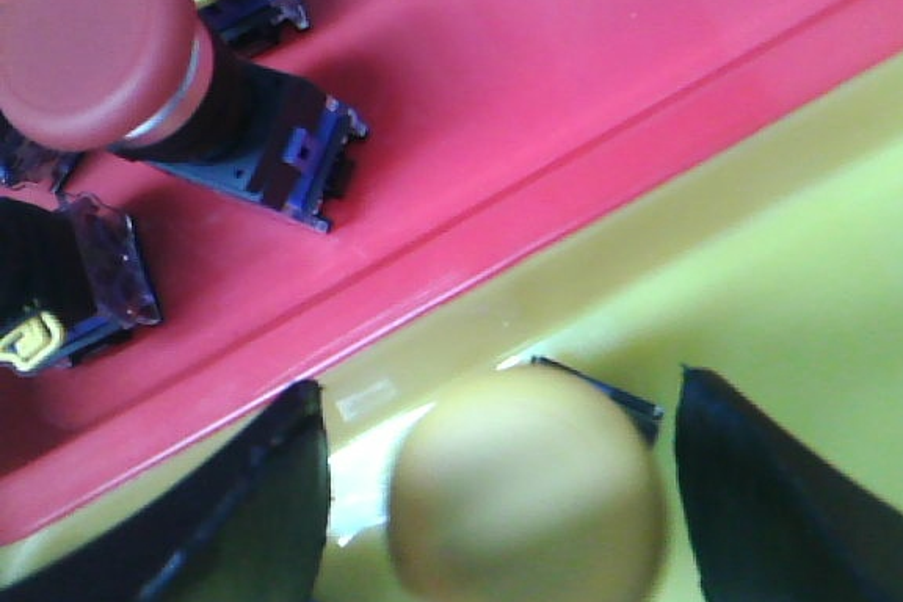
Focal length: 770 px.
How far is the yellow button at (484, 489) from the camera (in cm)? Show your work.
Actual size ~ 3.7 cm
Edges: (389, 489), (660, 489)
Apparent size = 660 - 389 = 271 px
Depth = focal length * actual size / apparent size = 770 * 3.7 / 271 = 10.5 cm
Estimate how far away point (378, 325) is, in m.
0.159
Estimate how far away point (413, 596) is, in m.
0.105
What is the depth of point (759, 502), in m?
0.085
